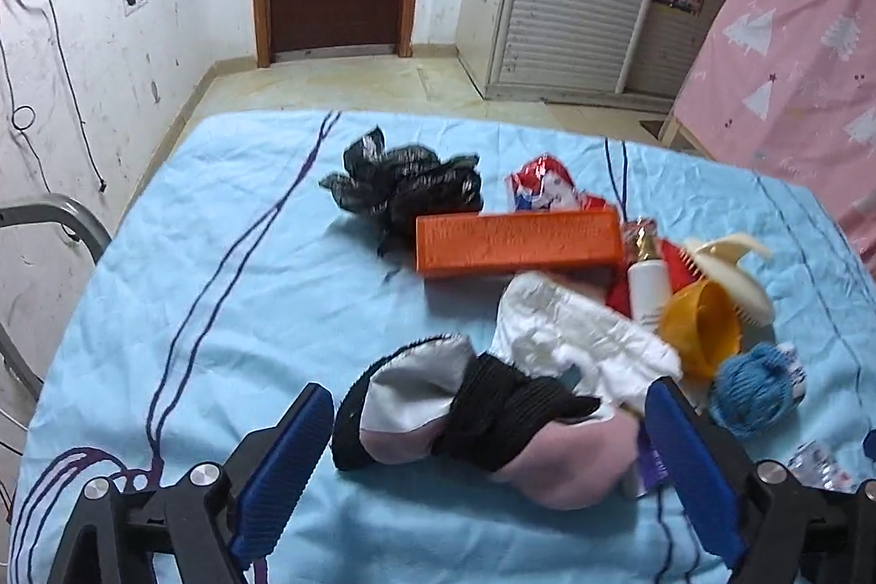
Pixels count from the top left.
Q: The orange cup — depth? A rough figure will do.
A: The depth at the orange cup is 6 inches.
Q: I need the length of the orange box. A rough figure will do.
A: The span of the orange box along its longest direction is 4 inches.
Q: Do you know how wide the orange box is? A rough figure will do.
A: The real-world width of the orange box is close to 1 inch.
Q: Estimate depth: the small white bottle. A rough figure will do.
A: In this image, the depth of the small white bottle is roughly 7 inches.
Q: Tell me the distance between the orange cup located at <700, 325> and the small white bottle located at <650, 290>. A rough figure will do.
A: The estimated distance from the small white bottle located at <650, 290> to the orange cup located at <700, 325> is 1 inch.
